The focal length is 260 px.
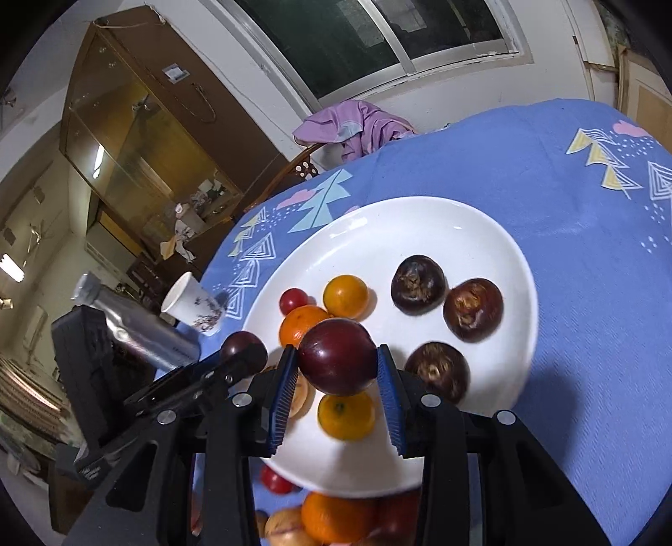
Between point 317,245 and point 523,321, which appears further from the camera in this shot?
point 317,245

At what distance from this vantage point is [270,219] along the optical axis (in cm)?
47.9

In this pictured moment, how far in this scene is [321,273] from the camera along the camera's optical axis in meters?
0.278

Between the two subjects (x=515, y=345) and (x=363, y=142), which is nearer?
(x=515, y=345)

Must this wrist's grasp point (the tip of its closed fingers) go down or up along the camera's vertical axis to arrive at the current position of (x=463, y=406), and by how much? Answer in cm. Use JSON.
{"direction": "down", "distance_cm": 3.4}

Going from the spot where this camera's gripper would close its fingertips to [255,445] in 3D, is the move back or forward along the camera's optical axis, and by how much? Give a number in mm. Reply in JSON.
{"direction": "back", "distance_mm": 66}

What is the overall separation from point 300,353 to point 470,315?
0.102 meters

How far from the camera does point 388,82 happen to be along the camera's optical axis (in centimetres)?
93.9

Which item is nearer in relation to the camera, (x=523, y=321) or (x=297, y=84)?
(x=523, y=321)

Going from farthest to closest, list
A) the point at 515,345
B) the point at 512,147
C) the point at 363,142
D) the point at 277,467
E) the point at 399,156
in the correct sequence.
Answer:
the point at 363,142 > the point at 399,156 > the point at 512,147 > the point at 277,467 > the point at 515,345

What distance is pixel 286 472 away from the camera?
13.3 centimetres

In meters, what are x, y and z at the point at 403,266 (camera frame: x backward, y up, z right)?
(-0.195, 0.016, 0.051)

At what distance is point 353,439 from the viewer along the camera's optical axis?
137mm

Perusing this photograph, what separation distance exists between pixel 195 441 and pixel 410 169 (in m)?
0.359

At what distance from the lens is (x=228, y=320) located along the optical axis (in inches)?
13.96

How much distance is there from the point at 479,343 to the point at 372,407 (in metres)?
0.080

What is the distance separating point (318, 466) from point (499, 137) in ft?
1.369

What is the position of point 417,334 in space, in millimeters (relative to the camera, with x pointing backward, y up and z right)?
(-182, -35, 58)

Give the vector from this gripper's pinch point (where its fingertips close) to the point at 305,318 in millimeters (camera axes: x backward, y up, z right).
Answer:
(-65, 12, -26)

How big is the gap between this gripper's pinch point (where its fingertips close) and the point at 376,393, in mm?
64

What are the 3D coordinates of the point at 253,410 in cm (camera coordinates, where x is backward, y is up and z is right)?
(-7.4, -4.0, -2.7)

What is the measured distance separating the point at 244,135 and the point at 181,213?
0.506 metres

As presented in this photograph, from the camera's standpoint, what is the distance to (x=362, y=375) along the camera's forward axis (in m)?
0.114

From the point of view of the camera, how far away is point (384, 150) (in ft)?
1.262

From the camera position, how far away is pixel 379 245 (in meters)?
0.254

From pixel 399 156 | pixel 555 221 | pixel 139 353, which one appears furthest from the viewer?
pixel 399 156

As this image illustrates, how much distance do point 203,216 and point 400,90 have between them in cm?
118.5
